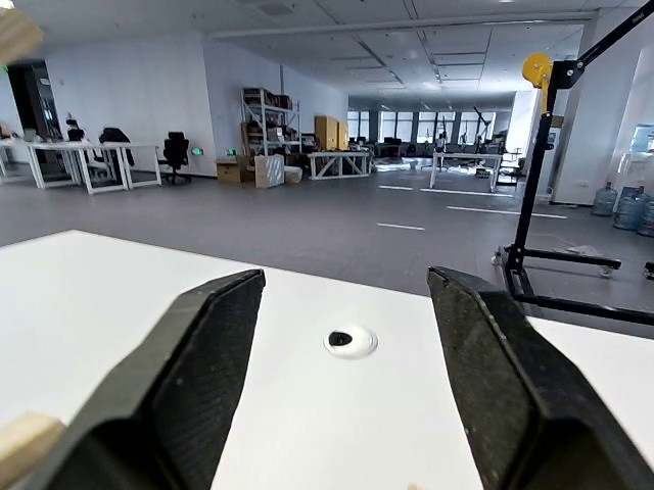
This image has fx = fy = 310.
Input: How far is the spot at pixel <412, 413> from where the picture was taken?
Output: About 245mm
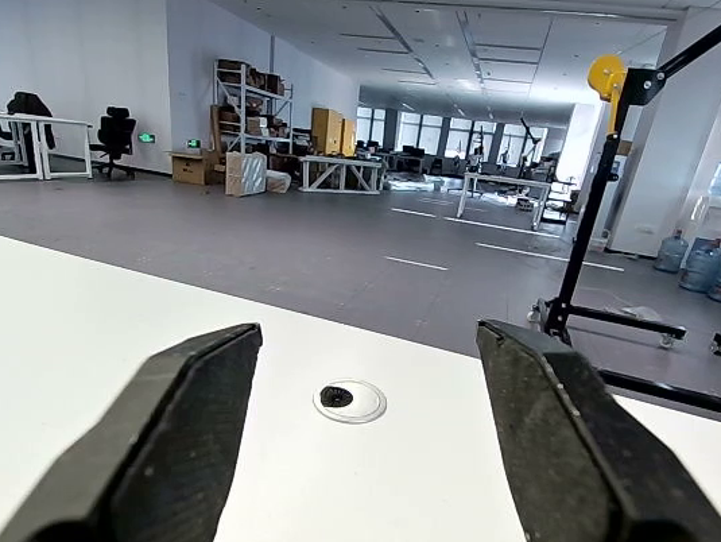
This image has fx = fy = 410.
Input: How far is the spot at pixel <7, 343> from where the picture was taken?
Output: About 348mm
